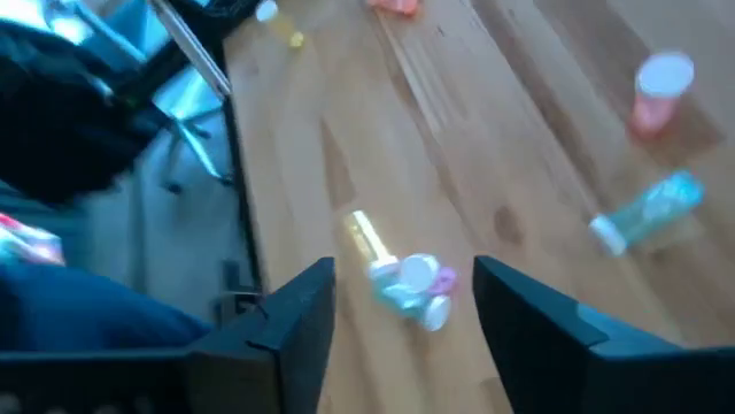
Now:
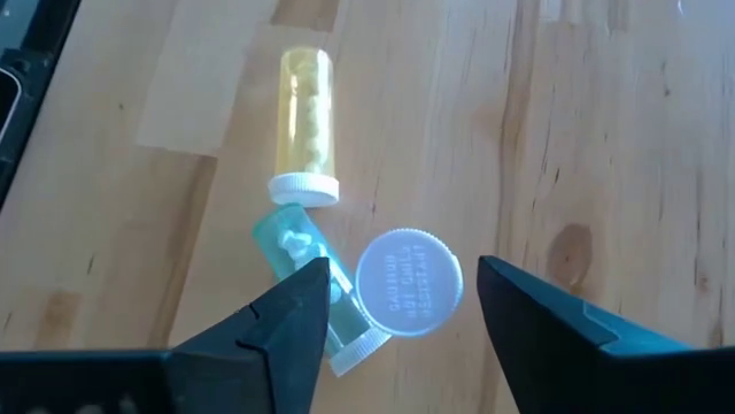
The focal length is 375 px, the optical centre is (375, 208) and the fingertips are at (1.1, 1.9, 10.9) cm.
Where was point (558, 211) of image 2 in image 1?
[488, 209]
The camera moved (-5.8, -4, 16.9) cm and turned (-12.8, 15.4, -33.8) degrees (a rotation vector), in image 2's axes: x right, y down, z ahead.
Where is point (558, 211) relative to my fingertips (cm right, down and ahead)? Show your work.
In image 1: (488, 209)
Lens distortion: small
Corrected for the turn = (488, 209) rotated by (12.8, -15.4, 33.8) degrees = (395, 163)
Parallax in x = 395 - 558 = -163 px
Pixels from centre = 395 - 375 = 20 px
Depth = (focal length * move right - pixels from centre * move ahead) / parallax = (375 * (-5.8) - 20 * 16.9) / (-163) = (-2175 - 338) / (-163) = -2513 / (-163) = 15.4 cm
Right of the camera = (x - centre x) * depth / focal length = (558 - 375) * 15.4 / 375 = 7.5 cm
Down from the camera = (y - centre y) * depth / focal length = (211 - 208) * 15.4 / 375 = 0.1 cm
Offset = (right, down, depth) - fingertips = (7.5, 0.1, 15.4) - (1.1, 1.9, 10.9) = (6.4, -1.8, 4.5) cm
If I closed now, would that point be between the fingertips? no
